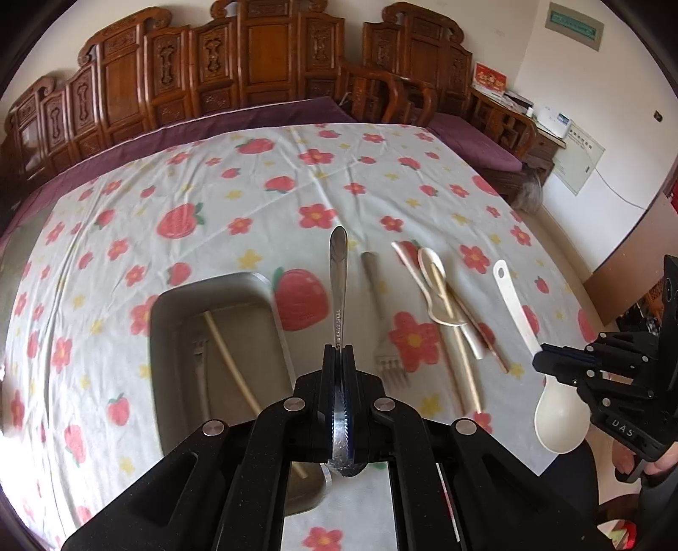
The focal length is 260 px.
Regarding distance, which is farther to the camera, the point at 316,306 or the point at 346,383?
the point at 316,306

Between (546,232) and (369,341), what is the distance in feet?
6.01

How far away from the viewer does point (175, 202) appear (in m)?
0.35

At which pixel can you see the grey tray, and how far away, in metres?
[170,305], 0.218 metres

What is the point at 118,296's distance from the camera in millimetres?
251

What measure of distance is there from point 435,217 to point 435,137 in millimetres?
398

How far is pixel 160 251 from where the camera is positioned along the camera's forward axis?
0.30 m

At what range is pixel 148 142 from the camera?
70.6cm

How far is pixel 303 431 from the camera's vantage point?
72mm

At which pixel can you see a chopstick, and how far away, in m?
(231, 360), 0.232 m

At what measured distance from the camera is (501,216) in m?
0.43

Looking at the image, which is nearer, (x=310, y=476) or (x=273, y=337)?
(x=310, y=476)

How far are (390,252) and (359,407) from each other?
10.91 inches

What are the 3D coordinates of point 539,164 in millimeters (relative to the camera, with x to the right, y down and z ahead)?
(1247, -772, 1118)

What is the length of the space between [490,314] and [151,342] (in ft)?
1.26

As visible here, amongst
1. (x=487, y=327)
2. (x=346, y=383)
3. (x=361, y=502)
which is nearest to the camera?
(x=346, y=383)

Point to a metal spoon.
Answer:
(338,288)

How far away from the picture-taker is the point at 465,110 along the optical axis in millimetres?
1148

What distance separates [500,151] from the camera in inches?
36.13

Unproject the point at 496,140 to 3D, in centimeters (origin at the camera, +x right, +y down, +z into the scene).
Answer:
(83.8, -78.5, 102.9)
